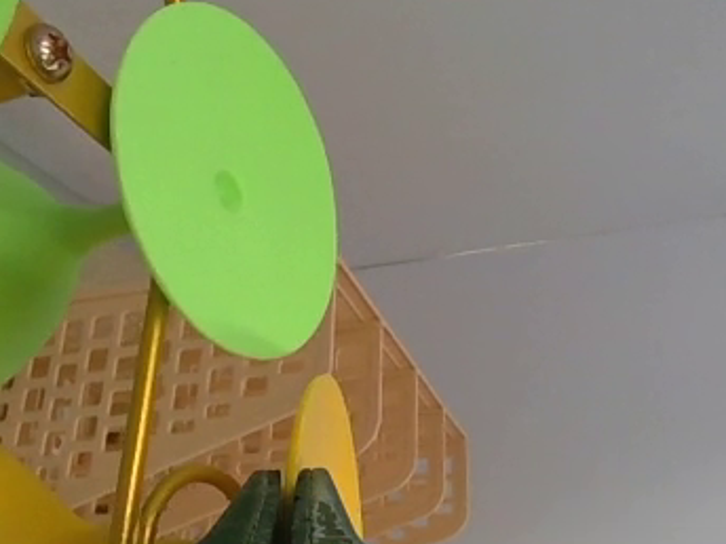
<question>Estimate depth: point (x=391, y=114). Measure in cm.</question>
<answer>approximately 61.6 centimeters</answer>
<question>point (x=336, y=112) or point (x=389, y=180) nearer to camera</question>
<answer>point (x=336, y=112)</answer>
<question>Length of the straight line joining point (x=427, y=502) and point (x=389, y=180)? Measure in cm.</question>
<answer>approximately 26.9 centimeters</answer>
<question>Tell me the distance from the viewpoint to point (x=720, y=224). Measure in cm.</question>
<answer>approximately 76.9 centimeters</answer>
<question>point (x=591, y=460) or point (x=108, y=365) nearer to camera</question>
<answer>point (x=108, y=365)</answer>
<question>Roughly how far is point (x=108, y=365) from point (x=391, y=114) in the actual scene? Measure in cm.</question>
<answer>approximately 28.5 centimeters</answer>
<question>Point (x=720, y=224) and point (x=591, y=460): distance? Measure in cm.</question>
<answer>approximately 24.8 centimeters</answer>
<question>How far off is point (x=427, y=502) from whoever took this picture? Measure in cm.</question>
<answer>approximately 60.7 centimeters</answer>
